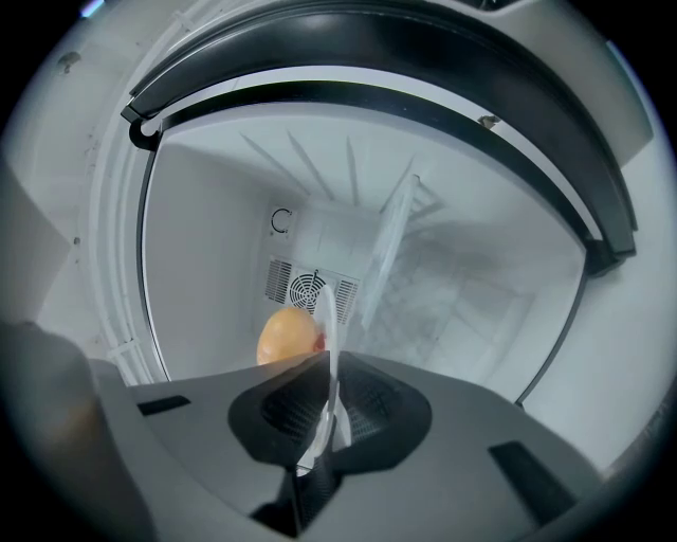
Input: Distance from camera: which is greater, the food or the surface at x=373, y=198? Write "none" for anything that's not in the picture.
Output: the surface at x=373, y=198
